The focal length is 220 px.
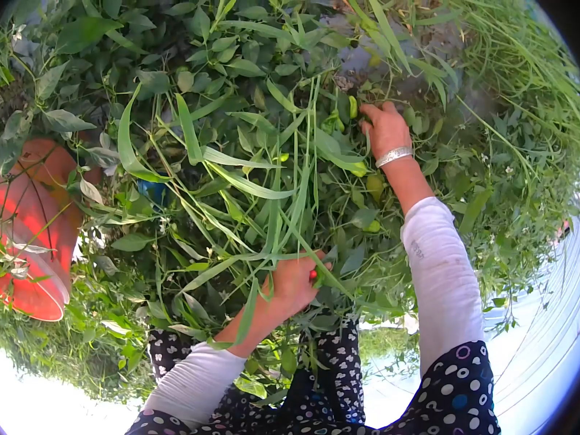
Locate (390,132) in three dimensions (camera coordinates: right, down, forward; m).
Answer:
(0.153, -0.127, 0.295)

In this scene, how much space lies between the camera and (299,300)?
0.28 meters

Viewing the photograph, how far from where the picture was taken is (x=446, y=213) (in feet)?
0.80

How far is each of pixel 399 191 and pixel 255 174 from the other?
20.2cm

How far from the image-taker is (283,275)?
279mm

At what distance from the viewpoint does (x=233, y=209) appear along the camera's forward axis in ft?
0.83

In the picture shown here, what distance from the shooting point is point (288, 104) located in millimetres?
244

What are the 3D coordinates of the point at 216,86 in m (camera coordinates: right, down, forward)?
(-0.094, -0.176, 0.250)

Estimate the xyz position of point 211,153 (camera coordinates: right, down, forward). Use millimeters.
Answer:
(-68, -56, 180)

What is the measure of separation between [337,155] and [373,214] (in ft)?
0.33

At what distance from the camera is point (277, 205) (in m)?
0.23

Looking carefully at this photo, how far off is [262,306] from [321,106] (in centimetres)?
36.0

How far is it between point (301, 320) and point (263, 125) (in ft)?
0.96

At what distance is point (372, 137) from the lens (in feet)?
1.05

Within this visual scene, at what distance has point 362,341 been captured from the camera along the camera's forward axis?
144.0cm

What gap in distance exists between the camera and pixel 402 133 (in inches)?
11.54
